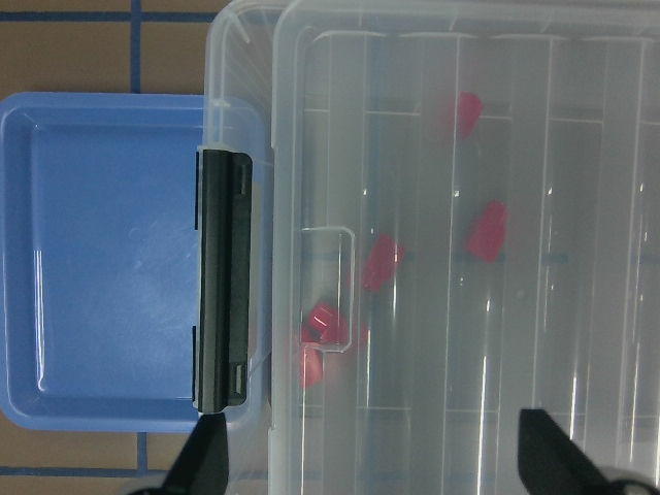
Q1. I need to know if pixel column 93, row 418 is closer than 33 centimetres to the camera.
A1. No

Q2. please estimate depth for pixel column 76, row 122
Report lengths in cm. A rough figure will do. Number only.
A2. 47

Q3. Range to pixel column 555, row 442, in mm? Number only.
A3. 123

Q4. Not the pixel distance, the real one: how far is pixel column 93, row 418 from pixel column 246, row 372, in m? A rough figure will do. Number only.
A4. 0.24

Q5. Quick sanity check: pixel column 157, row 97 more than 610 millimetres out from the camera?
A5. No

